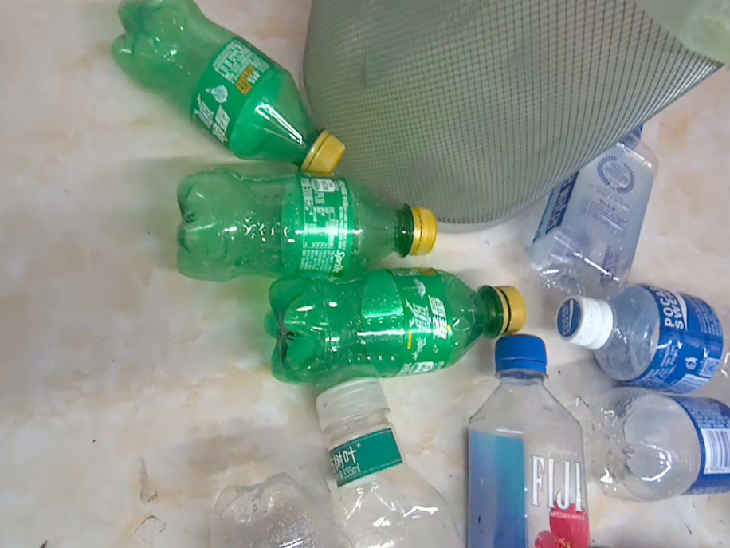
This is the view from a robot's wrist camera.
**Question:** In the robot's view, is the green yellow-capped bottle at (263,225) narrower than 4 in?
**Answer:** yes

**Question:** In the camera's frame, what displacement brings the yellow cap at (327,151) to where the green yellow-capped bottle at (263,225) is? Give left/right, up/down and forward/back.
**Answer:** 1.4 in left, 1.9 in down and 1.5 in back

